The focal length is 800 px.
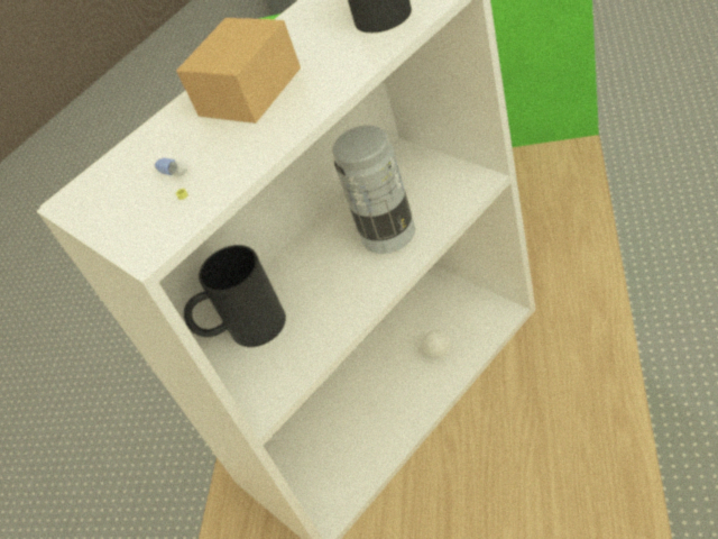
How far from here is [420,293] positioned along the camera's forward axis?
126.0 centimetres

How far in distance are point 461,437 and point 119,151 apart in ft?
1.941

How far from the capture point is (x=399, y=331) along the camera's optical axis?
4.000ft

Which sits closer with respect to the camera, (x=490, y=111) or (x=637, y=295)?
(x=490, y=111)

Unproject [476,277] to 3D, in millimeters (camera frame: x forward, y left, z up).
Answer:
(1229, -177, -13)

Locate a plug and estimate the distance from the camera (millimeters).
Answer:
[171, 166], 720 millimeters

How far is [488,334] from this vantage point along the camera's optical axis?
1176 mm

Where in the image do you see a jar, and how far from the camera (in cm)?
(374, 189), 88.3 cm

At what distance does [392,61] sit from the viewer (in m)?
0.763

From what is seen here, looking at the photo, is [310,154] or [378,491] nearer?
[310,154]

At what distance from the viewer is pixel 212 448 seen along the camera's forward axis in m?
1.042

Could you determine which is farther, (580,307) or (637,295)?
(637,295)

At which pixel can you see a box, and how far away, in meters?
[240,69], 0.714 meters

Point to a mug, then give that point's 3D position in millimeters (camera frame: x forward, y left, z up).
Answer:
(241,303), at (862, 127, -37)

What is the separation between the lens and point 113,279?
71.0 centimetres

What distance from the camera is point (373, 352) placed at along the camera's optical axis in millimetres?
1206

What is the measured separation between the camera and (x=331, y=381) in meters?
1.188

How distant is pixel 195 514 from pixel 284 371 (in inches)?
52.29

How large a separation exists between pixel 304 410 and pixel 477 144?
0.453 meters

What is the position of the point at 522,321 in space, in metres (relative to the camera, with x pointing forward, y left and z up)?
(1.182, -0.236, -0.076)

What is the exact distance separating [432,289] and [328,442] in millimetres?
299
